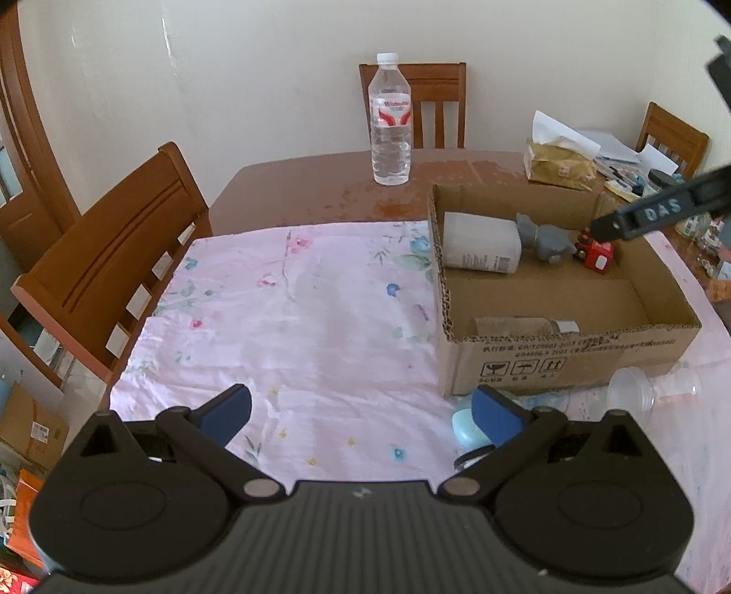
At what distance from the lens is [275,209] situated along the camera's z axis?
0.512 metres

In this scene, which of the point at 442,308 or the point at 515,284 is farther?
the point at 515,284

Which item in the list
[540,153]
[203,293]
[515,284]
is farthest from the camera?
[540,153]

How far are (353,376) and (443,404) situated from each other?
80 mm

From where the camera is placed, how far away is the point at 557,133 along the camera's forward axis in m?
0.457

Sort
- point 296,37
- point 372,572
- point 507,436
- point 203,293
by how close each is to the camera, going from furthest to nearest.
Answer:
1. point 296,37
2. point 203,293
3. point 507,436
4. point 372,572

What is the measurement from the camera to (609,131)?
1078 millimetres

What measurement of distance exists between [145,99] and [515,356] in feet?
5.216

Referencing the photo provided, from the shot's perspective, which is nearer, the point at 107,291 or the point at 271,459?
the point at 271,459

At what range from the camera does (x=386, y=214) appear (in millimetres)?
471

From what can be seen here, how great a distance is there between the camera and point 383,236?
42.5 cm

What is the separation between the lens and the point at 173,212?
1.676ft

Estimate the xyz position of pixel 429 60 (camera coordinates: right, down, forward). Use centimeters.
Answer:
(24.5, -89.9, 98.3)

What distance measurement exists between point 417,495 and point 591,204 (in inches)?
18.35

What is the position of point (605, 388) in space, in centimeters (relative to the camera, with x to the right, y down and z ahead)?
(22.2, 7.4, 24.5)

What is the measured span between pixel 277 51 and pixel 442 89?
62.0 centimetres

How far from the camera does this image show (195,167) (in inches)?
50.32

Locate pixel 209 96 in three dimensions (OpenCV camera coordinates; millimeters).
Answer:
(-602, -834, 1061)

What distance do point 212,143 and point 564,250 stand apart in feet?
4.526

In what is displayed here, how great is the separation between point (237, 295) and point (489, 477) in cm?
35.7

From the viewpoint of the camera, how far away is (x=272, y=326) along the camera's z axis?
1.095 feet

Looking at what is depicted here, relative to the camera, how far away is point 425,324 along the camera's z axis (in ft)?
1.057

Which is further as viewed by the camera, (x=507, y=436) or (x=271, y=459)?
(x=271, y=459)
